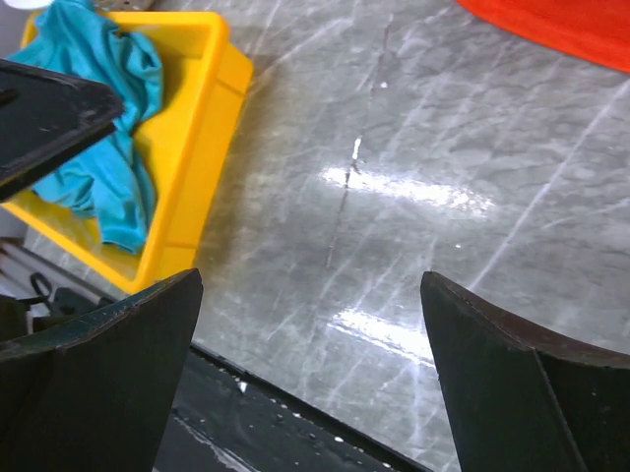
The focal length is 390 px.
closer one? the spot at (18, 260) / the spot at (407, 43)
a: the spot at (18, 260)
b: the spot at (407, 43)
b
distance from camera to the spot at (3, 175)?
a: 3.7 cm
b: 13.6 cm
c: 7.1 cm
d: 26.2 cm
b
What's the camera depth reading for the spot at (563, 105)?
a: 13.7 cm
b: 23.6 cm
b
